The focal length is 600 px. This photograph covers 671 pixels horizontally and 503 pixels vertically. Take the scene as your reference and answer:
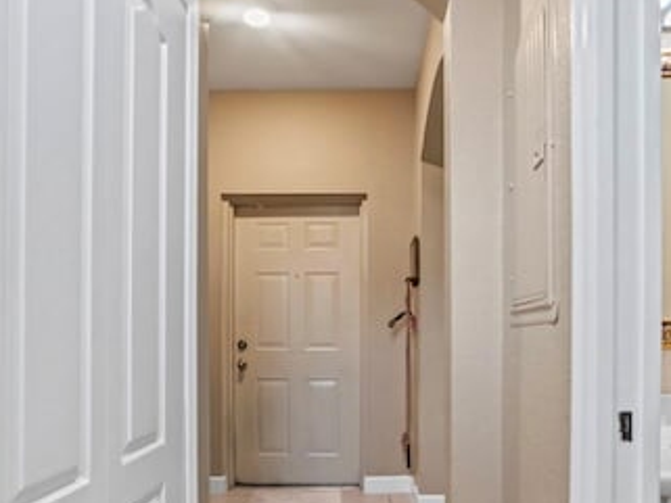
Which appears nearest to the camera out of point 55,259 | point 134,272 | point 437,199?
point 55,259

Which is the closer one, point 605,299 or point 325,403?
point 605,299

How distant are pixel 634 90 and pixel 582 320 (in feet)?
1.40

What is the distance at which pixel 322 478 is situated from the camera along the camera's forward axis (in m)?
4.35

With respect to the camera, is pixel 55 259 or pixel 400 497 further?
pixel 400 497

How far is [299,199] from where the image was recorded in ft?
14.8

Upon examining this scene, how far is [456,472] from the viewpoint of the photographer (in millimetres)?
1876

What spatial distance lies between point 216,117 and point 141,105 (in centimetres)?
295

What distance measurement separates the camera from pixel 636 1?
1114mm

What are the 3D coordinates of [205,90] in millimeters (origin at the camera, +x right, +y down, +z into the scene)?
(-445, -545, 2188)

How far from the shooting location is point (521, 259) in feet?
5.62

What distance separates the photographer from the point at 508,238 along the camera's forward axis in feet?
6.22

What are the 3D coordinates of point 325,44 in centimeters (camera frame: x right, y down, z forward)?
(-5, -122, 381)

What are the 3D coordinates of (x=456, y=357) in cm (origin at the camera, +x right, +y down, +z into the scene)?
(41, 36, 194)

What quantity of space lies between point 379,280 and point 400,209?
1.77ft

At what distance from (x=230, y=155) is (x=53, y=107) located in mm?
3368

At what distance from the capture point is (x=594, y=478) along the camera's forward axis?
105 centimetres

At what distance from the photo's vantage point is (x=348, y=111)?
446 cm

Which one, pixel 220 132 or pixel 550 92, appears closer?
pixel 550 92

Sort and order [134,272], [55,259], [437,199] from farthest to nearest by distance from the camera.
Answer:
1. [437,199]
2. [134,272]
3. [55,259]

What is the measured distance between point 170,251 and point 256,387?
2.94 m

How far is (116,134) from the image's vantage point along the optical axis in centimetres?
139

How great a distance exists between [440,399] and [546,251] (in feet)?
8.24
